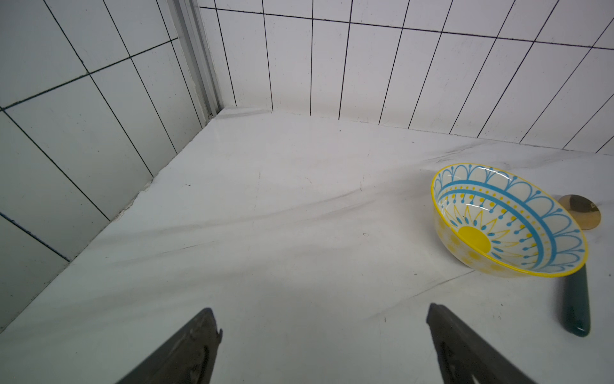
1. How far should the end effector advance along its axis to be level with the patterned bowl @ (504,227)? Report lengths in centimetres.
12.1 cm
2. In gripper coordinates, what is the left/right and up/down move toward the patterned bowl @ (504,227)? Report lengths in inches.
right by 7.7 in; down by 1.7 in
